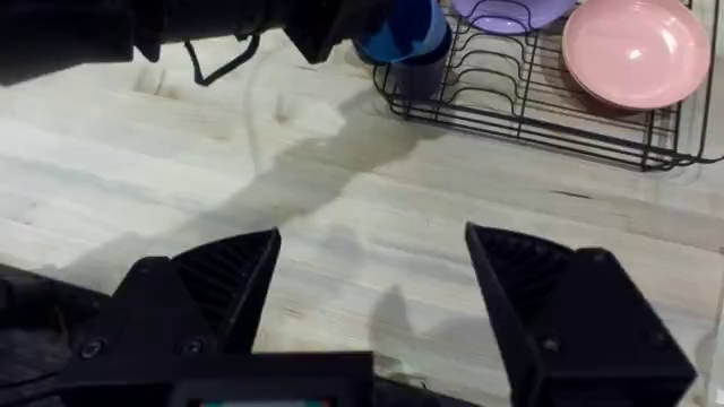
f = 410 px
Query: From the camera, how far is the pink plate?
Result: 54.5 cm
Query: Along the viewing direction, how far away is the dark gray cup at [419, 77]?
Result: 48.8 cm
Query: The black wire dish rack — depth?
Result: 57.4 cm
